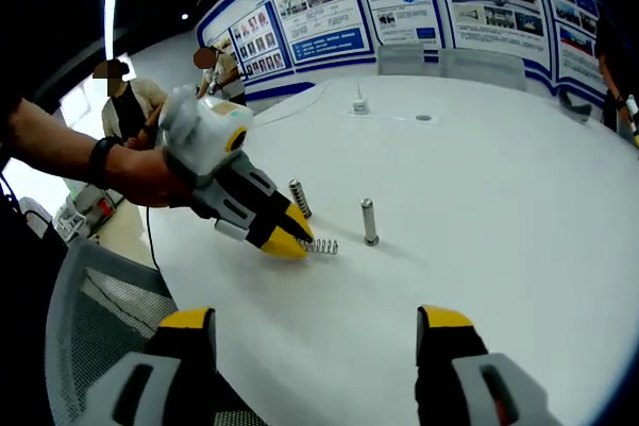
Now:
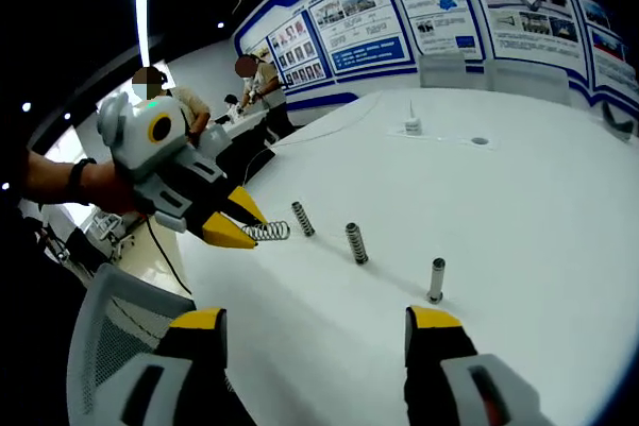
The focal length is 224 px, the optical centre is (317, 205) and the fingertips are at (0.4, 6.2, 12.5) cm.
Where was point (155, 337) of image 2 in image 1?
[123, 309]
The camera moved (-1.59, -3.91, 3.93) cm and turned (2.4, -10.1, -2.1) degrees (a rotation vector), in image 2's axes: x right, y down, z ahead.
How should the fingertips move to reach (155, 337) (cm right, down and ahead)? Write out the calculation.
Match in image 1: (123, 309)
Lens distortion: too large to triangulate
Depth: about 19.9 cm
Right of the camera: about -21.3 cm
Down from the camera: about 17.4 cm
From the fingertips = (right, down, depth) - fingertips = (-21.3, 17.4, 19.9) - (0.4, 6.2, 12.5) = (-21.7, 11.2, 7.4) cm
Between the fingers? no
